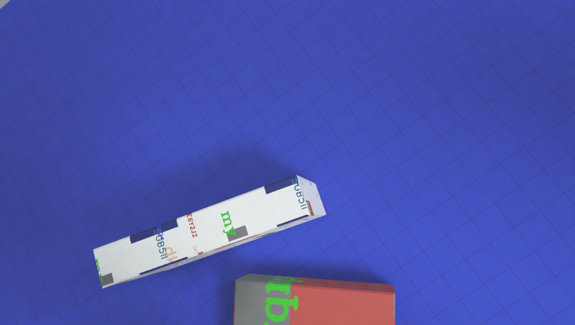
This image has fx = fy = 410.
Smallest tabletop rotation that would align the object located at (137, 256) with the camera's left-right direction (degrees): 19
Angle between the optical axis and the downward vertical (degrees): 14
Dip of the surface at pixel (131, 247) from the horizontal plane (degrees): 0
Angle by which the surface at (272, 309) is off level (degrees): 0
